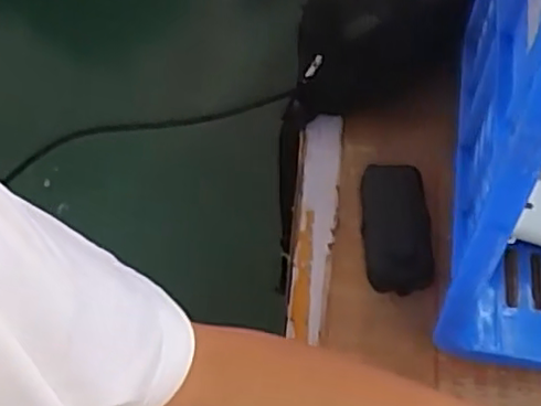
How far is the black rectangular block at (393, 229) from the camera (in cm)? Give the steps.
Endpoints: (389, 165), (402, 296)
Actual size ≈ 10.7 cm
Size in pixels = √((402 − 389)² + (296 − 165)²) = 132 px
Focal length ≈ 700 px
Distance = focal length × actual size / size in pixels = 700 × 10.7 / 132 = 56.7 cm
